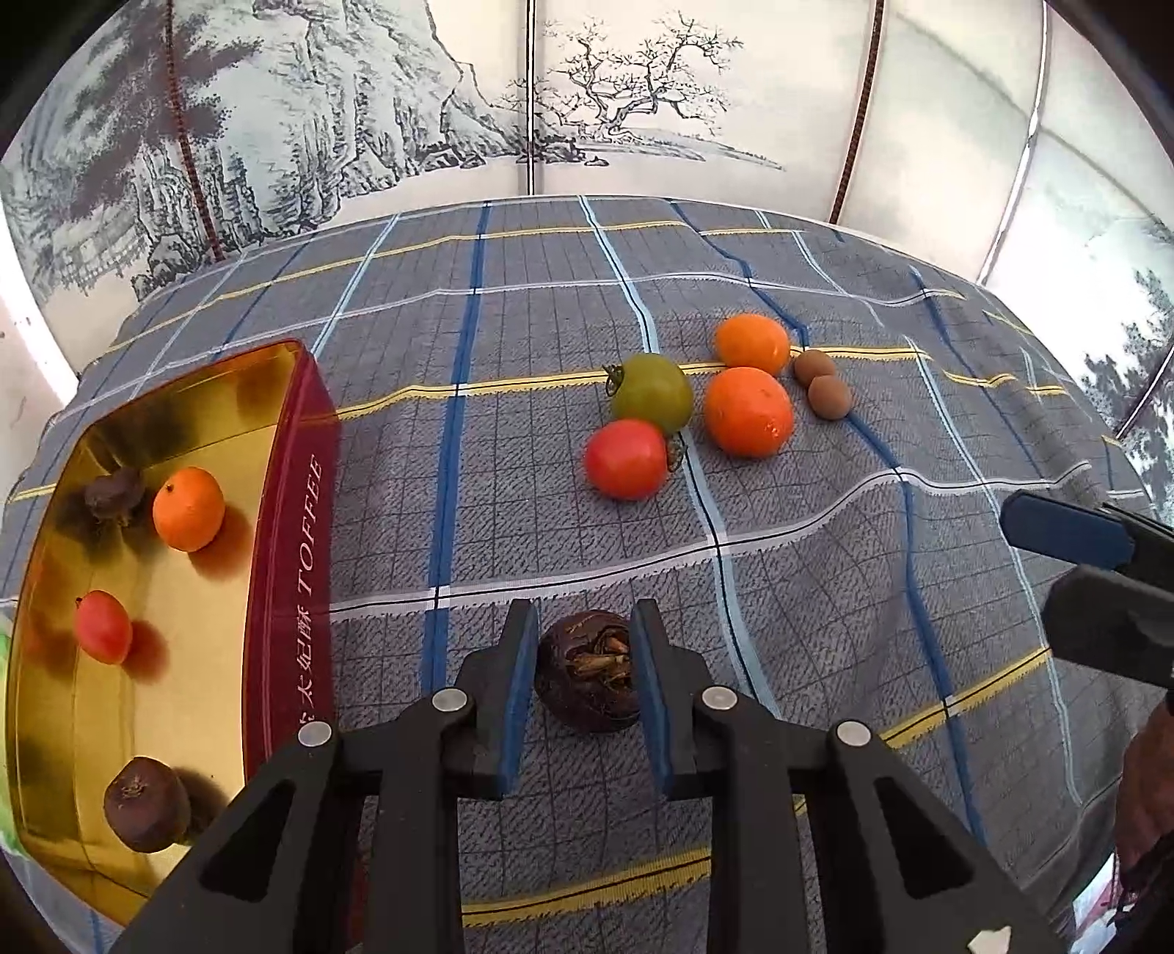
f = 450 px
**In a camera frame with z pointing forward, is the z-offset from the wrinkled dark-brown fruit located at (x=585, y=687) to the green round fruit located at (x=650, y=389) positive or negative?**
Positive.

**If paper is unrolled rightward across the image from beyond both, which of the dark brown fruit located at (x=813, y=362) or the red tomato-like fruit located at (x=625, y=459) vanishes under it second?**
The dark brown fruit.

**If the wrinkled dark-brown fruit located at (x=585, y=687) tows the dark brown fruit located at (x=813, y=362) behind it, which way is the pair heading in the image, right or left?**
Left.

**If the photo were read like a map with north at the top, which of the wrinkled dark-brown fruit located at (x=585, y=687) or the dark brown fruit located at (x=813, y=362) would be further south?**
The wrinkled dark-brown fruit.

